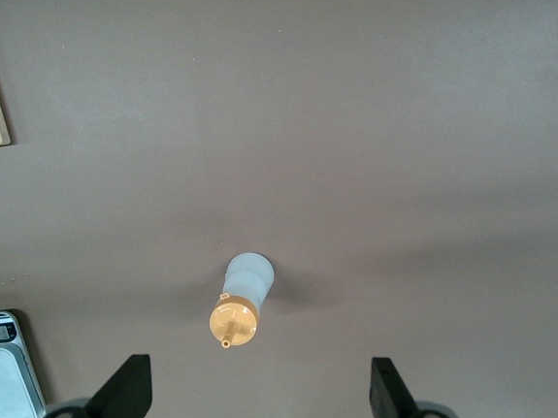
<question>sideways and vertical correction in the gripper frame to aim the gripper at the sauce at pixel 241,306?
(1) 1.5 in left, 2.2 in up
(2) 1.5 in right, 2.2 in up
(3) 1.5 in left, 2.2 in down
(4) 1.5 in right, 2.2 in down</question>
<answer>(3)</answer>
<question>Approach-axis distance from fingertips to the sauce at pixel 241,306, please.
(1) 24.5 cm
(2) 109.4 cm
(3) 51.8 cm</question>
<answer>(1)</answer>
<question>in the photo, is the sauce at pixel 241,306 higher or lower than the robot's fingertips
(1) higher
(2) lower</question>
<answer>(1)</answer>
